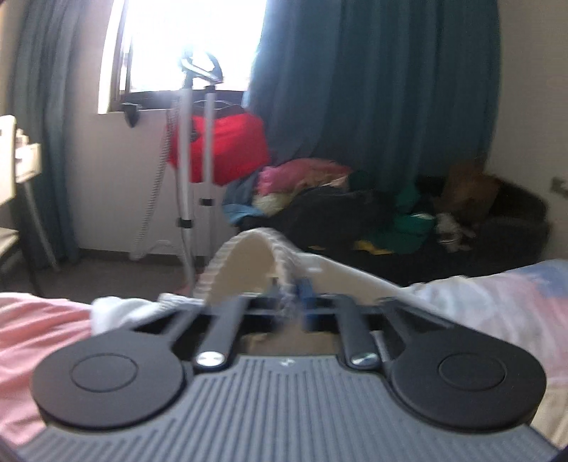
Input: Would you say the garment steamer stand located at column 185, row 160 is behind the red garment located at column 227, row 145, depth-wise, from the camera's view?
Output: nope
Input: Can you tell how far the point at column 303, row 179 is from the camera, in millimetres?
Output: 1033 mm
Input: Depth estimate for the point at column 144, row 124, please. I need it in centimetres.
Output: 111.5 cm
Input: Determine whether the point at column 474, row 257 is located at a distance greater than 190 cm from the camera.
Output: nope
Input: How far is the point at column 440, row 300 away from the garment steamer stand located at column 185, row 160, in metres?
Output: 0.695 m
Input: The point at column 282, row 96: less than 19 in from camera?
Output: nope
